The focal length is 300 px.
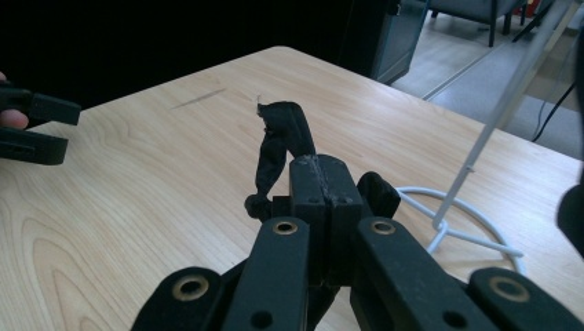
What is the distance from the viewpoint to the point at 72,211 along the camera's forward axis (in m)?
0.260

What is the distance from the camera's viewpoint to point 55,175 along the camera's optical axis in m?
0.291

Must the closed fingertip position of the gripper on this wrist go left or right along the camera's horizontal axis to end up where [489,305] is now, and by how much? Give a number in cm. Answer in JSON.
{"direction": "right", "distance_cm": 2.6}

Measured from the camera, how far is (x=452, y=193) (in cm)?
21.0

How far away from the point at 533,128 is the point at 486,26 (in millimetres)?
2048

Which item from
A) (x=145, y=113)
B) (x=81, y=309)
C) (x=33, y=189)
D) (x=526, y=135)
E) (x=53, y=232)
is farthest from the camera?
(x=526, y=135)

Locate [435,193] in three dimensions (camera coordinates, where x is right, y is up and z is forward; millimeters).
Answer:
(143, -28, 294)

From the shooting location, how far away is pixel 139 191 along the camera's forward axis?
0.282 m

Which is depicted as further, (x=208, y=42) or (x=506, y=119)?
(x=506, y=119)

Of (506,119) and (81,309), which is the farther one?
(506,119)

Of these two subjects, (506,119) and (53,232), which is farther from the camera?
(506,119)

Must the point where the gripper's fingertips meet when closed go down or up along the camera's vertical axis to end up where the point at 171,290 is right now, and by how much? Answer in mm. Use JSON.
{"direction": "down", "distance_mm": 16}

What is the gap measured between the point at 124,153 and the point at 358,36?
1.231 m

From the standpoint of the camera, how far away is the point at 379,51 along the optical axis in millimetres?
1417

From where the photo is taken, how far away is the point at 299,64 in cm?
52.6

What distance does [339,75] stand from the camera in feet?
1.640

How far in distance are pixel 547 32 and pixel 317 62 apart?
42.0cm

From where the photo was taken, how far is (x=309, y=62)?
0.533 metres

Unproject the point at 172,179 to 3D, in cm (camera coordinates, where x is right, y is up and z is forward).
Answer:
(-11.7, -1.5, 29.5)

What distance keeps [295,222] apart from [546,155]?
426 mm

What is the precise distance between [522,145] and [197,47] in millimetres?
1071

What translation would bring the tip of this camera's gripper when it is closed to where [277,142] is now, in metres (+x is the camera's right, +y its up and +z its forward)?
(-0.015, 0.017, 0.031)

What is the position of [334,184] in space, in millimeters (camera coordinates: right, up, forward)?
(13, -6, 90)

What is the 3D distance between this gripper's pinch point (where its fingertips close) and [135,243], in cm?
19.3

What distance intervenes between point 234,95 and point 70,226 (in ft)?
0.833

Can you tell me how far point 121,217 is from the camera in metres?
0.258

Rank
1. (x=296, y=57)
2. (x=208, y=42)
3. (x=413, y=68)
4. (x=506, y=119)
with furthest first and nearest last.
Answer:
(x=413, y=68)
(x=506, y=119)
(x=208, y=42)
(x=296, y=57)
